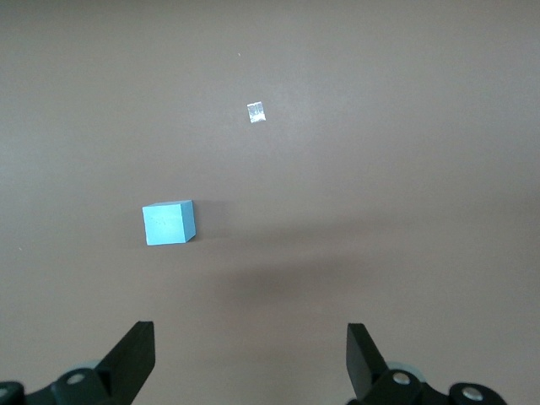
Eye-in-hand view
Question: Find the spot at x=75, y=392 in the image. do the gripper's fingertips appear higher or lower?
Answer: higher

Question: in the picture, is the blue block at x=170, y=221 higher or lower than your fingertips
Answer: higher

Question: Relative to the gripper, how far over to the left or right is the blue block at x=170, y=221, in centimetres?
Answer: left: 14.6 centimetres

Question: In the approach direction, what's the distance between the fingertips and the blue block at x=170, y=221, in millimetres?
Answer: 334 millimetres

